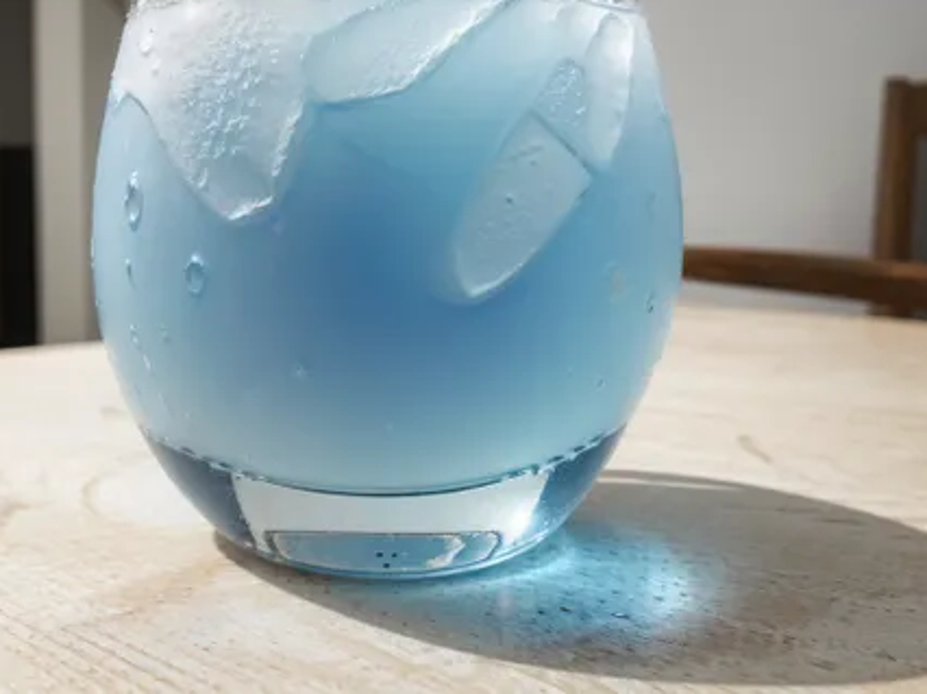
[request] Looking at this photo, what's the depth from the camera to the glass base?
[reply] 26.6 centimetres
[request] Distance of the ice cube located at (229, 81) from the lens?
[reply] 26.6 centimetres
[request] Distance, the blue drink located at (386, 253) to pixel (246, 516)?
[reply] 4.8 centimetres
